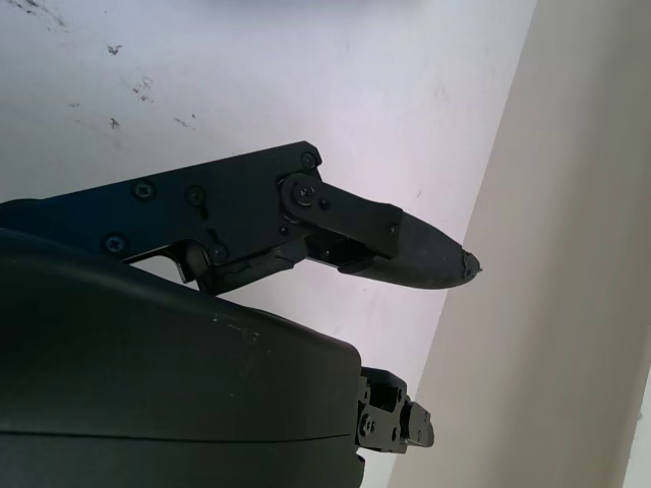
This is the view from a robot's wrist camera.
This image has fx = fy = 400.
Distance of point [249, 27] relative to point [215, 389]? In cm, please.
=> About 20.9 cm
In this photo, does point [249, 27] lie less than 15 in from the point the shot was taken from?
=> Yep
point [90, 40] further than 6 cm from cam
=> Yep
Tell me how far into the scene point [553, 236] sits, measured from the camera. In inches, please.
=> About 19.6 in
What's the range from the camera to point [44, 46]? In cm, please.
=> About 14.7 cm
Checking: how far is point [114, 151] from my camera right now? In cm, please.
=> About 17.2 cm
